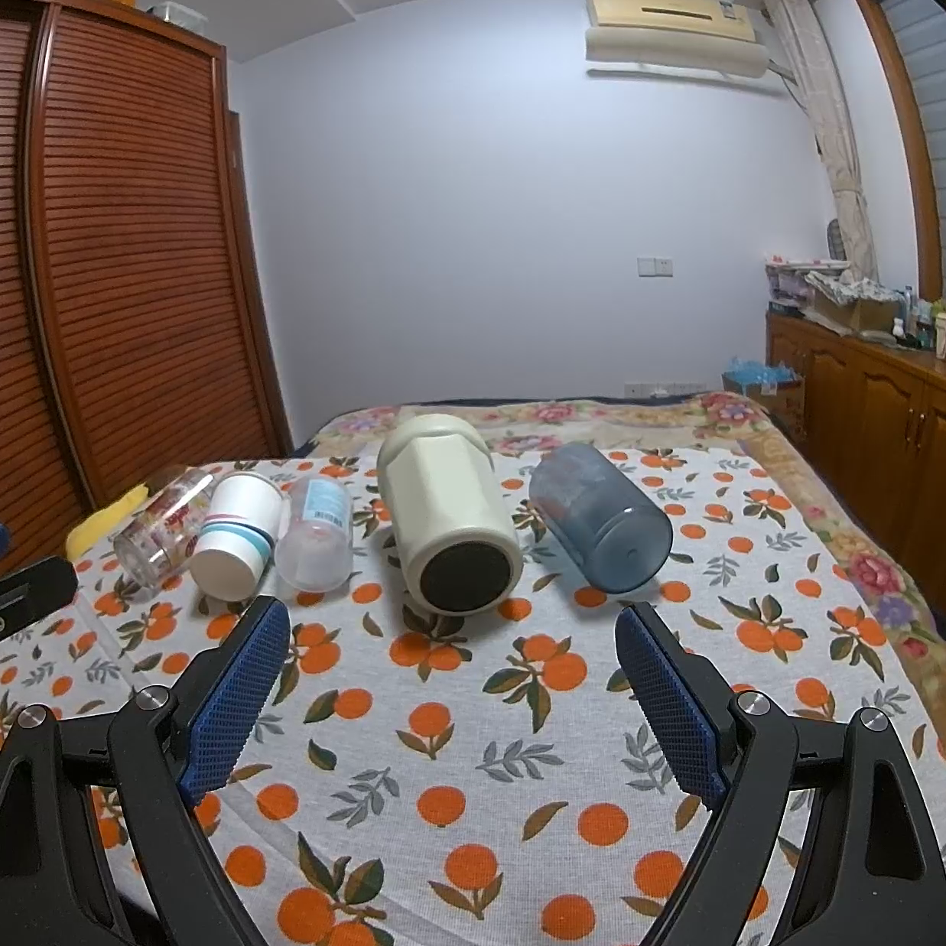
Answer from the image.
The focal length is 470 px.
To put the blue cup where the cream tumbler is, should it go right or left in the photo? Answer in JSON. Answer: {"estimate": "left"}
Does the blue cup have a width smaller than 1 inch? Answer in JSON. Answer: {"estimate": false}
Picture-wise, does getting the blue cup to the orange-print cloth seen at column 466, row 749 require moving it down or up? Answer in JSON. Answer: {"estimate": "down"}
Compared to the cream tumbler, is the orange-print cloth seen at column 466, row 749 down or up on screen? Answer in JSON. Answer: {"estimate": "down"}
